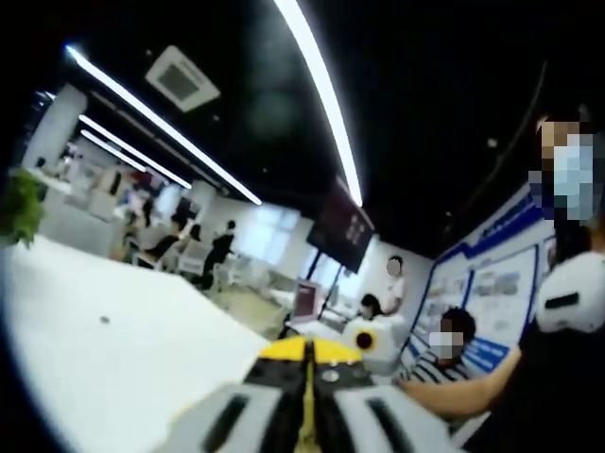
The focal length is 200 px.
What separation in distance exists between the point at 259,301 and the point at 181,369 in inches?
152.72

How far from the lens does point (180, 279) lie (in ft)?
3.466

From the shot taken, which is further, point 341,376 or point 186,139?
point 186,139

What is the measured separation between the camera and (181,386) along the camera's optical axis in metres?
0.307

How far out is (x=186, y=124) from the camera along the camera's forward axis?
9.118ft

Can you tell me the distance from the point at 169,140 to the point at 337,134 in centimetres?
415.6

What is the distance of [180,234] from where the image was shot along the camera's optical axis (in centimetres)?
188.1

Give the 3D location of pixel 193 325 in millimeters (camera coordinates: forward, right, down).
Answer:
(644, -472, 320)

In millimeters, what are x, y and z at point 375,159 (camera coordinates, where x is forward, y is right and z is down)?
(2496, 908, -1217)

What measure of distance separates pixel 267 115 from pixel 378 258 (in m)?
3.759

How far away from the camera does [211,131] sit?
2983mm

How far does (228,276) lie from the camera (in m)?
2.952

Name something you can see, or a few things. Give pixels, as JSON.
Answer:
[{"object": "plant", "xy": [21, 203]}, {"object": "white table", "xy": [113, 349]}]

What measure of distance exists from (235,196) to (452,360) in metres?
6.375

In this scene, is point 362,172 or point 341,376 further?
point 362,172

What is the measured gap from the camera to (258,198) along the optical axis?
5481 mm

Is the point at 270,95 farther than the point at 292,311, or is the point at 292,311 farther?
the point at 270,95

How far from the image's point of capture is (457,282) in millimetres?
2226
